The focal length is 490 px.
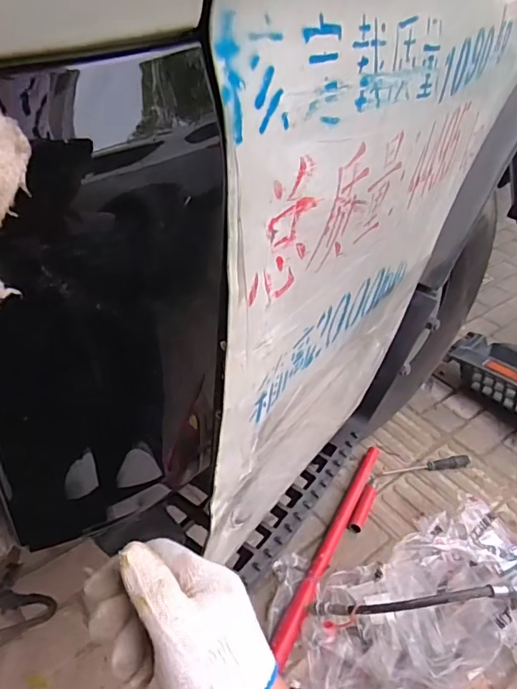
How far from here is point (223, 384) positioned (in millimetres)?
285

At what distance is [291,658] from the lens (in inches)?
33.73

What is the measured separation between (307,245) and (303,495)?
16.21 inches

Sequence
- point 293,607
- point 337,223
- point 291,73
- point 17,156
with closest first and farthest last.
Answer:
point 17,156 < point 291,73 < point 337,223 < point 293,607

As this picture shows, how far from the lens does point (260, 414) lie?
34.7cm

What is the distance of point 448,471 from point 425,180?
983 mm

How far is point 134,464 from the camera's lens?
0.329 meters

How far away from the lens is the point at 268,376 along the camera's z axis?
1.081 ft

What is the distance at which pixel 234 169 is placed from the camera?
217mm

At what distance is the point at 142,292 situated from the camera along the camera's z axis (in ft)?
1.016

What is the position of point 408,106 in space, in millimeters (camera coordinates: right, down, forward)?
(101, -161, 334)

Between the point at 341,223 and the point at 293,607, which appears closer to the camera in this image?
the point at 341,223

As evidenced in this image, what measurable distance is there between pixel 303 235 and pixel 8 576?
41.0 centimetres

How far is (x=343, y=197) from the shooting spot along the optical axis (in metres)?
0.302

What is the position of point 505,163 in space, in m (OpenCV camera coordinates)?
(0.330, -0.242, 0.662)

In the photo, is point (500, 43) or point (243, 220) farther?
point (500, 43)

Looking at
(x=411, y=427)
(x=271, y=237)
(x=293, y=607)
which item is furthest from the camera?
(x=411, y=427)

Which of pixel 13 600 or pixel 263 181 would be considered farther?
pixel 13 600

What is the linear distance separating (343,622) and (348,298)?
728mm

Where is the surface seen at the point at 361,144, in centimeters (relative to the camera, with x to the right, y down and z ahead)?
(6.2, -11.9, 29.5)

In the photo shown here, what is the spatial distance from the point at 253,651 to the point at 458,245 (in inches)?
21.84

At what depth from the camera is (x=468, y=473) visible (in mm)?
1264

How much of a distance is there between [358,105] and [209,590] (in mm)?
307
